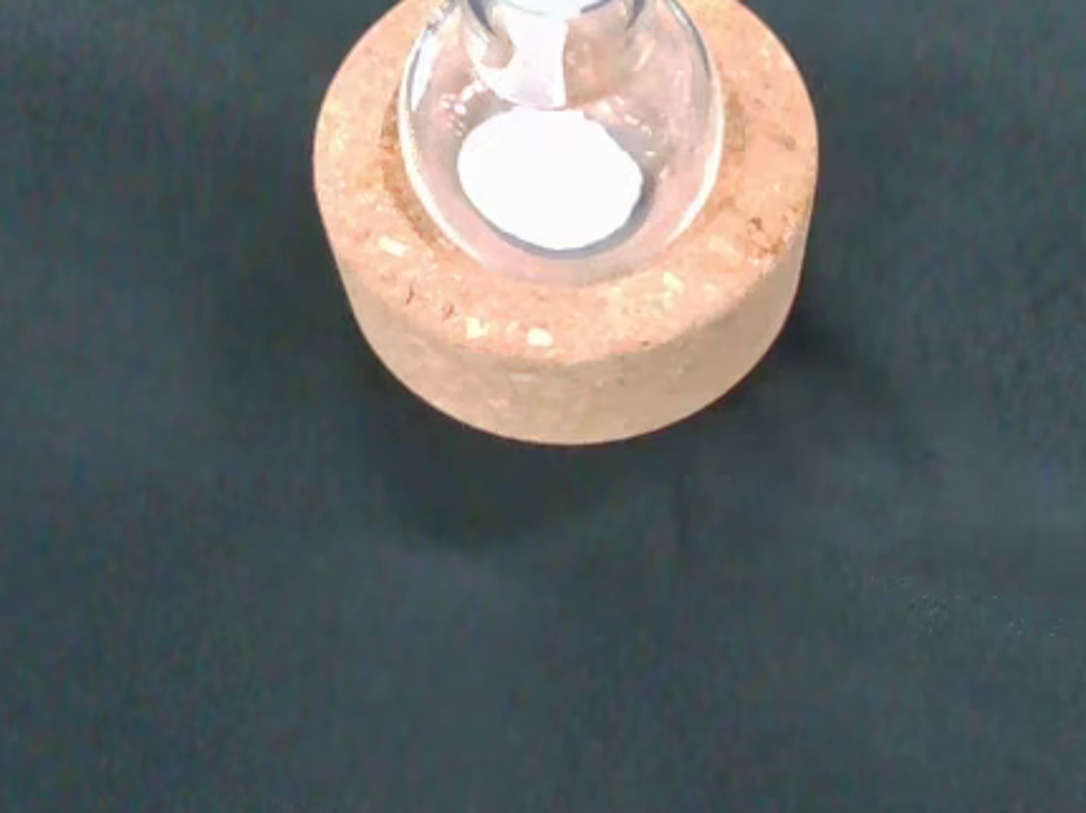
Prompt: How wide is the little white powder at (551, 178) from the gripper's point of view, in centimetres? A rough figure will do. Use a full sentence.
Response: Edge to edge, the little white powder at (551, 178) spans 3 centimetres.

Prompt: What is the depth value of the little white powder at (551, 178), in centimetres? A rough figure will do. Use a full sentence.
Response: Seen from the camera, the little white powder at (551, 178) lies at a depth of 23 centimetres.

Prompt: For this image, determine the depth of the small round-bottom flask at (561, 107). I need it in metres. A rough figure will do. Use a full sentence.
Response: From where the picture was taken, the small round-bottom flask at (561, 107) is about 0.22 metres away.

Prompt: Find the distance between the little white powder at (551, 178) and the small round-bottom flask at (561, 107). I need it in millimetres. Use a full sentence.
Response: The distance separating the little white powder at (551, 178) and the small round-bottom flask at (561, 107) is roughly 12 millimetres.

